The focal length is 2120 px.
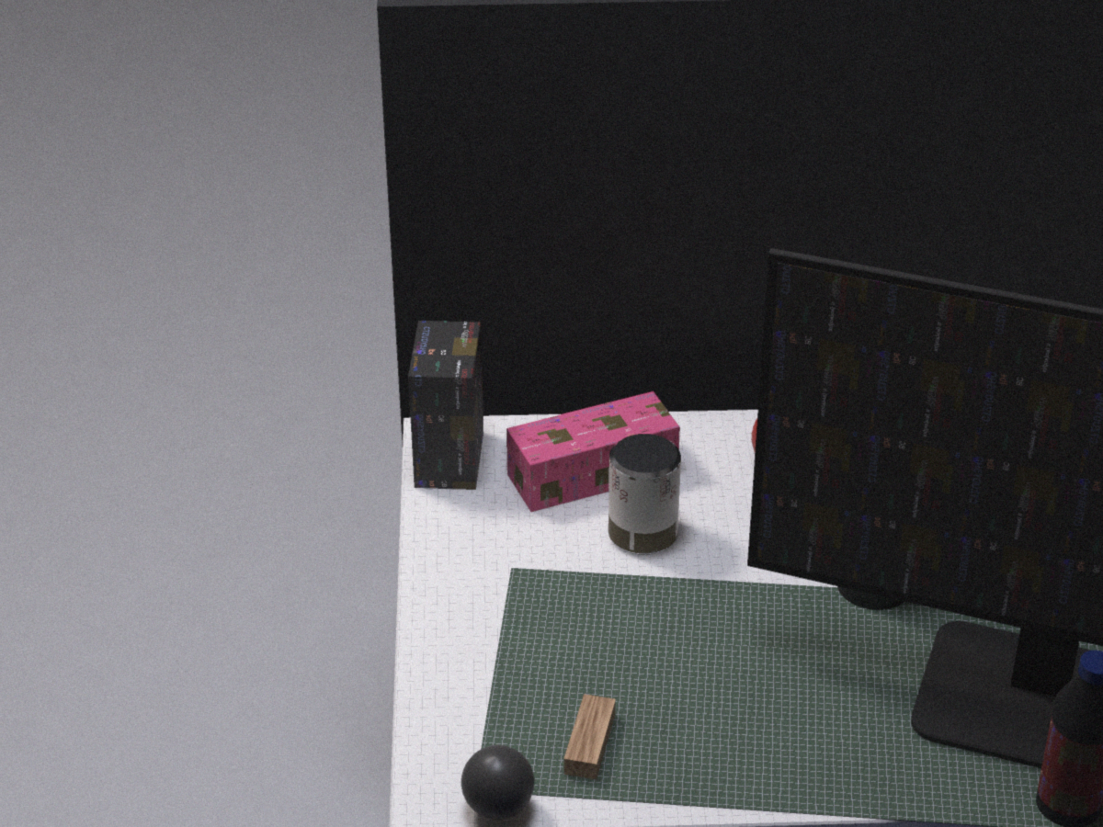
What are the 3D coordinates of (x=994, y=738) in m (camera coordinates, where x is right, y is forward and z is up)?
(0.418, 2.001, -0.306)

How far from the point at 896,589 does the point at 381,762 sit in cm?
137.9

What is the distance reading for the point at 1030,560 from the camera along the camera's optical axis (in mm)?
1947

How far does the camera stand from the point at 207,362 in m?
4.048

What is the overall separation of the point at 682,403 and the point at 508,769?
2.520ft

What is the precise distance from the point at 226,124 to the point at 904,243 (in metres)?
2.645

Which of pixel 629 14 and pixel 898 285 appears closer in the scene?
pixel 898 285

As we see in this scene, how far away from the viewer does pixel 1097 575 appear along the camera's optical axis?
1.931 metres

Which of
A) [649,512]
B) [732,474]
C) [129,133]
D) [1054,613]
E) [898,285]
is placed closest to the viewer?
[898,285]

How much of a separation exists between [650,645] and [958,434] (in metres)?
0.407

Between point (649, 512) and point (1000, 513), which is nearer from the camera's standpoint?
point (1000, 513)

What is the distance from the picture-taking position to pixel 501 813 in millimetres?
1905

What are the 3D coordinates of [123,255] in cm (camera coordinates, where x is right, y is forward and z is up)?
(-87.6, 434.8, 32.3)

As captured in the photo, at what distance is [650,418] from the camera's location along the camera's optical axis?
2310mm

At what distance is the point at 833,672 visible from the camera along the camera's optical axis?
2.087m

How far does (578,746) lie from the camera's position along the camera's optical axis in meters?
1.979

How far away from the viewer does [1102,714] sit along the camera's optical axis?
6.061 ft

